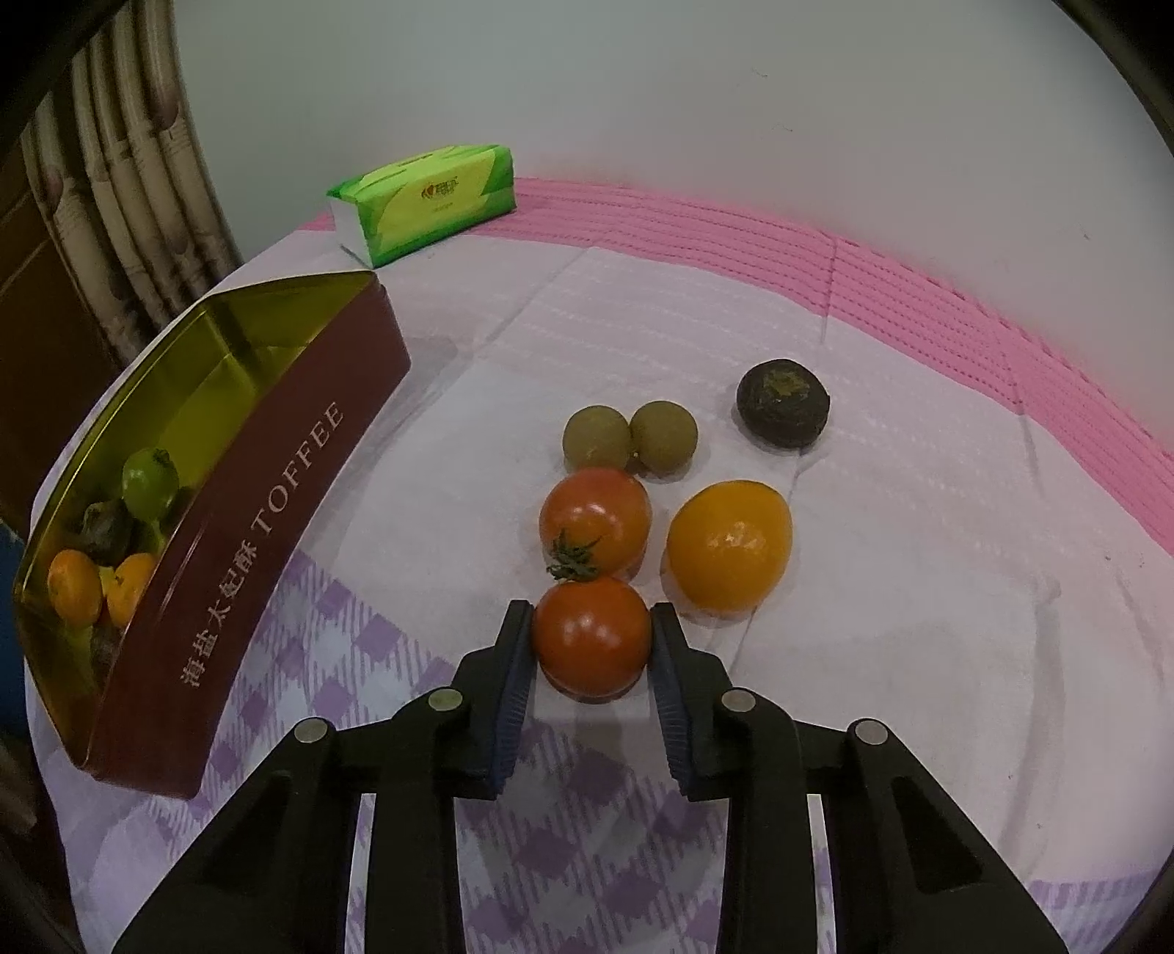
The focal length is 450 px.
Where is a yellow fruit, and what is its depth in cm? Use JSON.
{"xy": [728, 544], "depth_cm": 11.2}
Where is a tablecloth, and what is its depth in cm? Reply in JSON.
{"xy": [918, 588], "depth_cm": 12.7}
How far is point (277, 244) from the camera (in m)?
0.37
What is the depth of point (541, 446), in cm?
16.7
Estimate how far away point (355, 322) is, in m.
0.16
